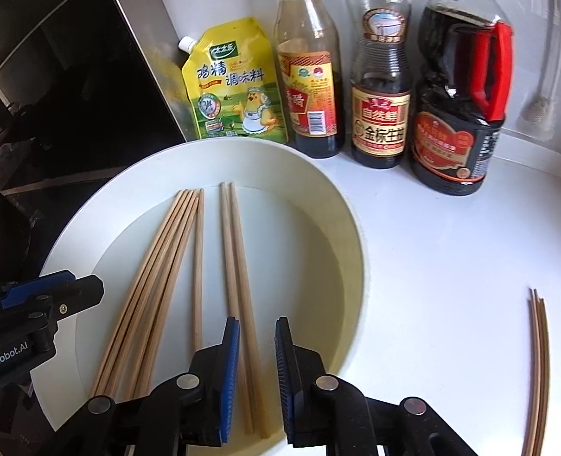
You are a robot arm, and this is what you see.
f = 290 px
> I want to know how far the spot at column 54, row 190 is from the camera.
457 millimetres
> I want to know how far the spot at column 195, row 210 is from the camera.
282 millimetres
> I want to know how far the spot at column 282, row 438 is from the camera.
108 millimetres
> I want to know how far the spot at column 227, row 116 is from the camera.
353 millimetres
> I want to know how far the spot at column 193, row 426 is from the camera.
57 millimetres
